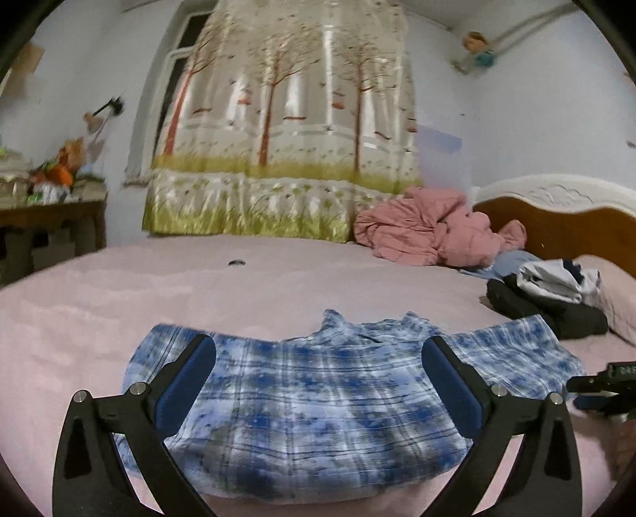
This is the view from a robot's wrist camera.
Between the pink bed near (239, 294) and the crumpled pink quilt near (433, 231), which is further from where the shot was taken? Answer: The crumpled pink quilt.
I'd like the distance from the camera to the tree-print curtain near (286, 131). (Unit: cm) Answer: 113.8 cm.
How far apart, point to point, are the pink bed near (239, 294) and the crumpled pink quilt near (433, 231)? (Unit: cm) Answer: 87.5 cm.
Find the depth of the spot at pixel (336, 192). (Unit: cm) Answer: 119.0 cm.
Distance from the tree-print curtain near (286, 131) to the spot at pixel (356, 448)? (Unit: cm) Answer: 131.2 cm.
